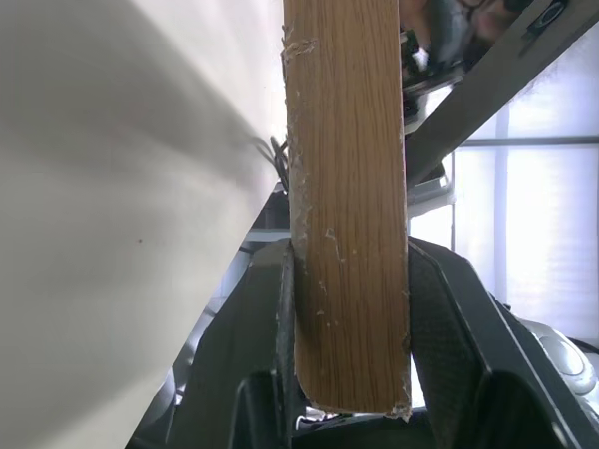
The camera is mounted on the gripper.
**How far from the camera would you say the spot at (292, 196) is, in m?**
0.090 m

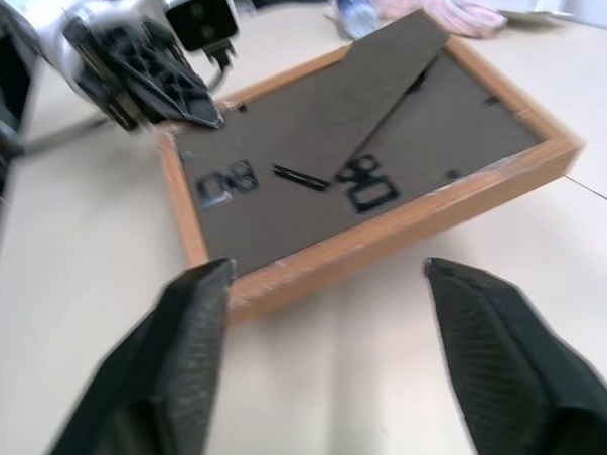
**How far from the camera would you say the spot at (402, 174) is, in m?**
0.177 m

